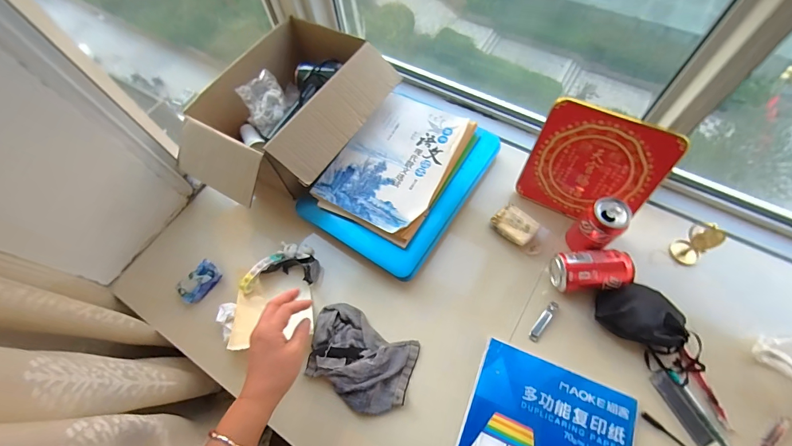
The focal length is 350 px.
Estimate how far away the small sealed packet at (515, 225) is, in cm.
65.5
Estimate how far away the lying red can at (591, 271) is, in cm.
58.4
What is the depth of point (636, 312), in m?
0.535
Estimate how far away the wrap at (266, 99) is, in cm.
69.5
